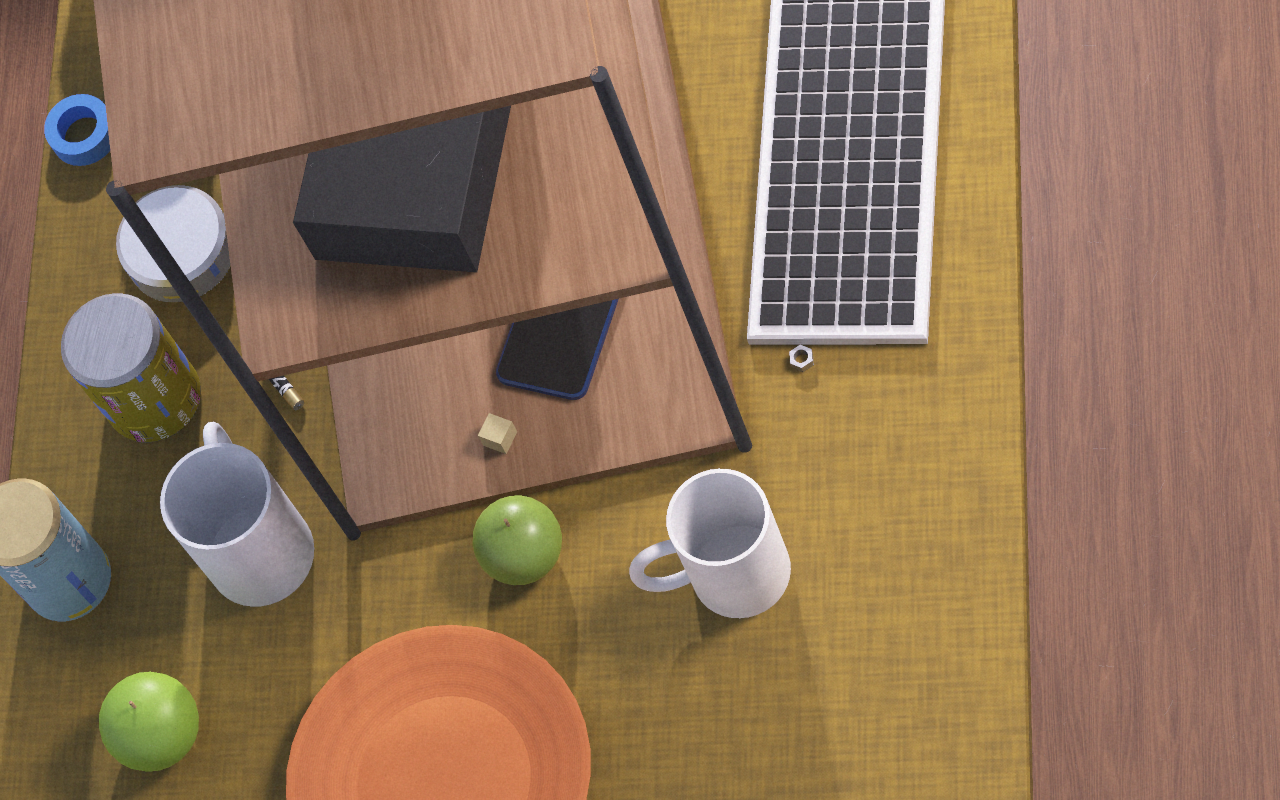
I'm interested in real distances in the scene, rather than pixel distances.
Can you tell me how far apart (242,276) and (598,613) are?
0.369 meters

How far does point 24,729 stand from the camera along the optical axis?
2546 mm

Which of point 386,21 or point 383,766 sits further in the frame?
point 383,766

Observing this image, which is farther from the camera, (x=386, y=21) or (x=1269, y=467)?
(x=1269, y=467)

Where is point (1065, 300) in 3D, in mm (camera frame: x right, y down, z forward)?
(428, -100, 3564)

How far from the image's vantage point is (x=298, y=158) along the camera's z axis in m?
2.364

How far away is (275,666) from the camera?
253.0 centimetres

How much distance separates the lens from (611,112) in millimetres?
2065

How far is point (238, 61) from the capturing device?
6.826ft

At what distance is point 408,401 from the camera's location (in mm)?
2582

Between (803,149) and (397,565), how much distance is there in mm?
426

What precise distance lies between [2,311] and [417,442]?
1.326 meters

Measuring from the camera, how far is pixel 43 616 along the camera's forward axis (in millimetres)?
2570

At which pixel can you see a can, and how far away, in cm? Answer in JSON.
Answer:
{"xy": [49, 553], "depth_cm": 247.4}

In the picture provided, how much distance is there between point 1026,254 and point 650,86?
1.020 meters

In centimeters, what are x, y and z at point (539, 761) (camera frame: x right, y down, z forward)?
(-7.0, 25.1, 245.8)

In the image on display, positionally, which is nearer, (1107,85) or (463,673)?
(463,673)

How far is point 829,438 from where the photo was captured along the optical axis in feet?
8.279
